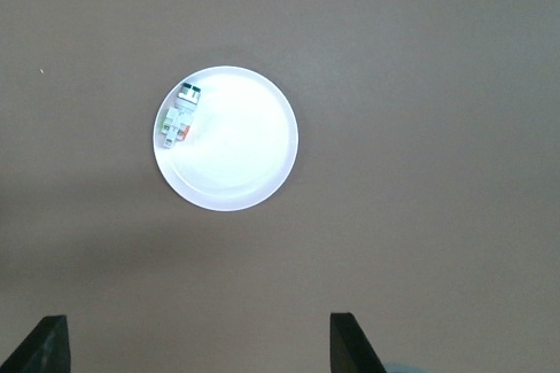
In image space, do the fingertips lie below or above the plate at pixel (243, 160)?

Below.

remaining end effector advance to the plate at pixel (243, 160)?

424 mm.

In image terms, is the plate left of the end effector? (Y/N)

N.

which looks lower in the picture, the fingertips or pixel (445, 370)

Pixel (445, 370).

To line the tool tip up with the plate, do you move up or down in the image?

Up.

